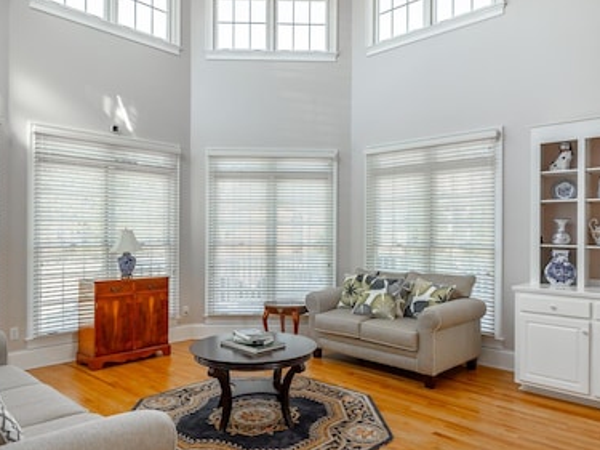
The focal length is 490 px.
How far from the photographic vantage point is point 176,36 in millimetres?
5774

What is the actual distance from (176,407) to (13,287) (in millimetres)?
2113

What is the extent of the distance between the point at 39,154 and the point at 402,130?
368 centimetres

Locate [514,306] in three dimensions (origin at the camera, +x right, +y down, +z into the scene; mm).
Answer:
(1987, 758, 4550)

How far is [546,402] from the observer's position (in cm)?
376

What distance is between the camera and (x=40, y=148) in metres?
4.68

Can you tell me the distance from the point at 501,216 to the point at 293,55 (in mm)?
3032

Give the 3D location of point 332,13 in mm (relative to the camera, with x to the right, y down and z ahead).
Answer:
(386, -2535, 5983)

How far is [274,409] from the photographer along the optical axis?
11.7ft

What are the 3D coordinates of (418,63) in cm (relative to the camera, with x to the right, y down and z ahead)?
(128, -174, 534)

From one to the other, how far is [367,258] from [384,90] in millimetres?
1925

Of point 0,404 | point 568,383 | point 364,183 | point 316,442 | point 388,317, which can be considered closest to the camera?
point 0,404

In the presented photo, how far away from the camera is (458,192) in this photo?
501 centimetres

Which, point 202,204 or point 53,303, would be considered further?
point 202,204

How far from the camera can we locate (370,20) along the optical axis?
19.0 ft

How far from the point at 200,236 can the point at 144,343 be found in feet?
4.68

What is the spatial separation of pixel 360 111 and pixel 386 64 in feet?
1.91

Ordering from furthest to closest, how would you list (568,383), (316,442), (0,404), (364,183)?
(364,183), (568,383), (316,442), (0,404)

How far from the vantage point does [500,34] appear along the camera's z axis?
4.75 m

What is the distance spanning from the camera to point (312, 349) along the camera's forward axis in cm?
341

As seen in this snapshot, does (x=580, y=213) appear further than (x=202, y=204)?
No

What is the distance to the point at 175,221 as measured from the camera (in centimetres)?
571

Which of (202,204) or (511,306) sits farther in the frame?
(202,204)
